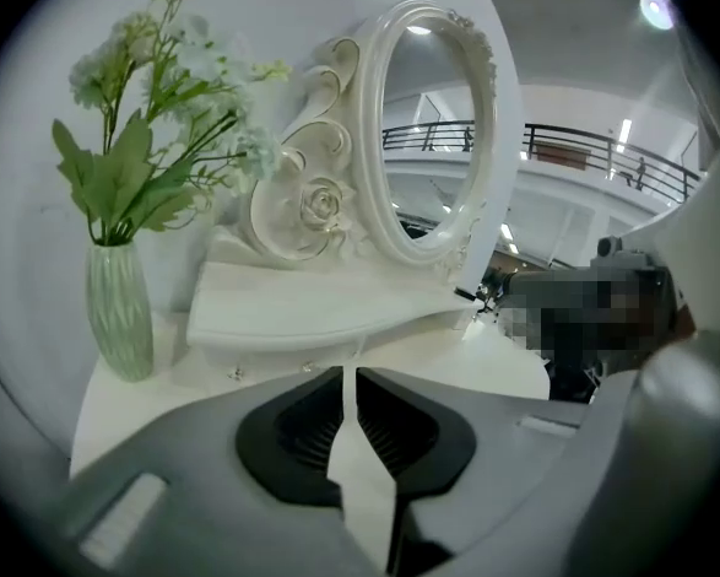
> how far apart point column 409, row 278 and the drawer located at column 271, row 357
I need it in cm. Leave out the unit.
35.9
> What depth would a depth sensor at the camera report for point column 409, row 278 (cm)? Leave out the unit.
43.4
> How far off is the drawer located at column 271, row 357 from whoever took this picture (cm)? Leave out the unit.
14.1
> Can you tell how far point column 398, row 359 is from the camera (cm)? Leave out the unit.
31.3
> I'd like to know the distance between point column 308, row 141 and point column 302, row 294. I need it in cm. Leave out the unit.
18.4
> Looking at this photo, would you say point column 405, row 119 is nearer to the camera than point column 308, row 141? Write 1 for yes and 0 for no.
0
